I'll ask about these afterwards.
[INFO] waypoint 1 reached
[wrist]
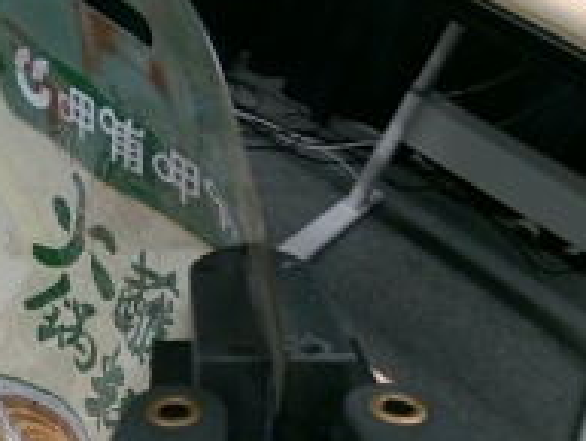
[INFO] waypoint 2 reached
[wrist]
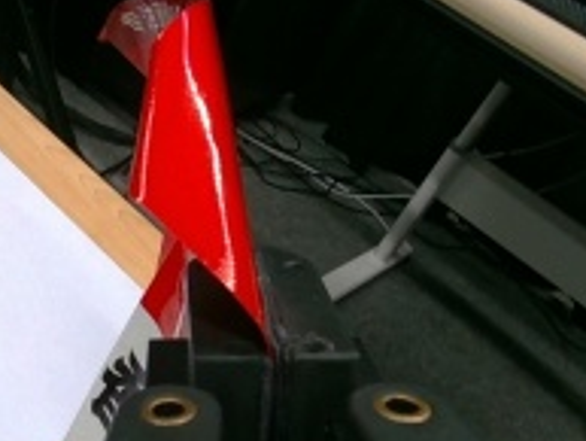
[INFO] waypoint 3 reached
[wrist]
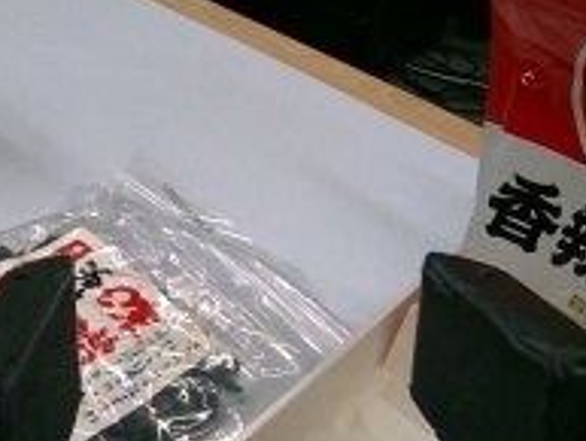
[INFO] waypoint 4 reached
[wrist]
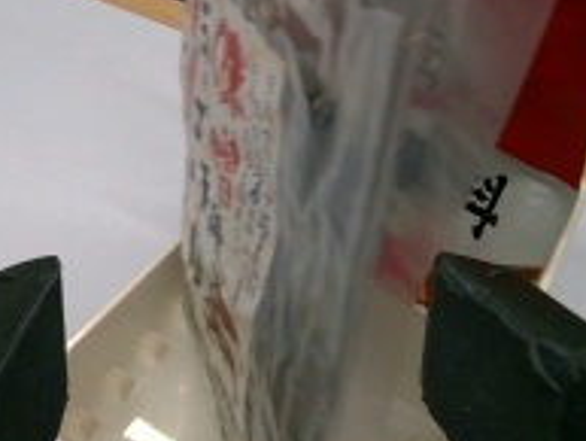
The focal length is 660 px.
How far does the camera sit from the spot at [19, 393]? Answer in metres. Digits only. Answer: 0.07
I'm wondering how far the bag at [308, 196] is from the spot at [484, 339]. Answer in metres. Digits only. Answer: 0.06
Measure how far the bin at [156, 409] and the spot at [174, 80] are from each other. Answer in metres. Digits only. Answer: 0.27
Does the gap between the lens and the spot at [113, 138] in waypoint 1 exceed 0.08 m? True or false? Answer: True.
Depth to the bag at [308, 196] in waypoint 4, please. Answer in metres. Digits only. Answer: 0.14
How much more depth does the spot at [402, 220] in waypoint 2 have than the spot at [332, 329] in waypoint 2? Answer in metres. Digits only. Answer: 1.67
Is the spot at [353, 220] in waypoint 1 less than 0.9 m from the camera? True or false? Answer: False.
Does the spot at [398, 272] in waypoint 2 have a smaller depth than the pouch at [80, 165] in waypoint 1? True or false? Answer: False.
